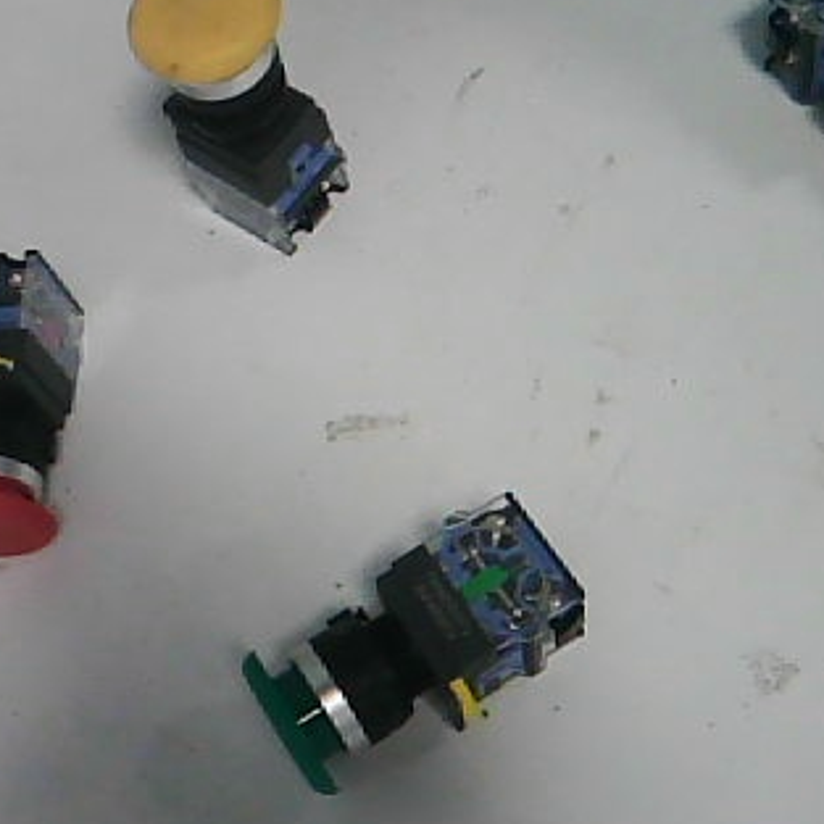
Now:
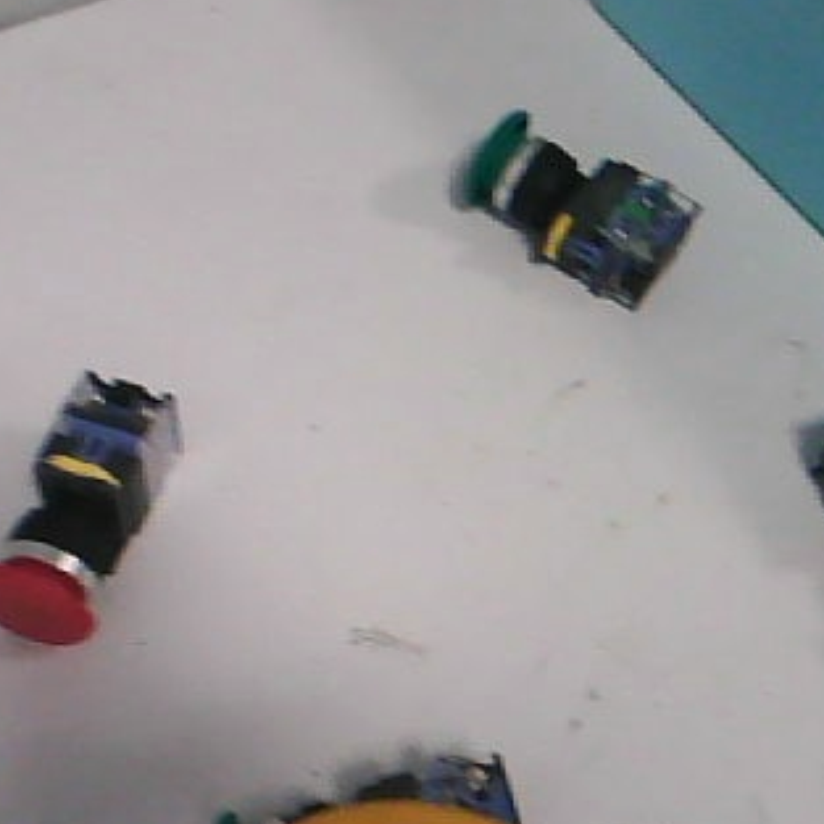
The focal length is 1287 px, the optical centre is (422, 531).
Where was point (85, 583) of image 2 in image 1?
[24, 479]
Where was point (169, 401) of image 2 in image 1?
[35, 258]
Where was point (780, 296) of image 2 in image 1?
out of view
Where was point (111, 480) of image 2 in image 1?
[3, 362]
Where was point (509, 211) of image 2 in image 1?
out of view
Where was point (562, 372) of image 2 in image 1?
[457, 67]
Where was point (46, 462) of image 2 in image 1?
out of view
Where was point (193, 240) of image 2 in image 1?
[21, 84]
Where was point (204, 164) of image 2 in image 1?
out of view
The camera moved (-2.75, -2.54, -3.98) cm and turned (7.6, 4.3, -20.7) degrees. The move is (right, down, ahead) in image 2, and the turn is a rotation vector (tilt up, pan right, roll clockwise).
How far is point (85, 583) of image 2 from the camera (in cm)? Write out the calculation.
Match in image 1: (24, 479)
Lens distortion: small
Without the rotation = (24, 479) rotated by (-7.6, -4.3, 20.7) degrees = (-66, 489)
Disparity in x = -66 - 85 = -151 px
Pixels from centre = -66 - 422 = -488 px
Depth = (focal length * move right - pixels from centre * move ahead) / disparity = (1287 * (-2.75) - (-488) * (-3.98)) / (-151) = (-3539.25 - 1942.24) / (-151) = -5481.49 / (-151) = 36.3 cm
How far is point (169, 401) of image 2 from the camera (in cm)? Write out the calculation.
Match in image 1: (35, 258)
Lens distortion: small
Without the rotation = (35, 258) rotated by (-7.6, -4.3, 20.7) degrees = (33, 290)
Disparity in x = 33 - 169 = -136 px
Pixels from centre = 33 - 422 = -389 px
Depth = (focal length * move right - pixels from centre * move ahead) / disparity = (1287 * (-2.75) - (-389) * (-3.98)) / (-136) = (-3539.25 - 1548.22) / (-136) = -5087.47 / (-136) = 37.4 cm
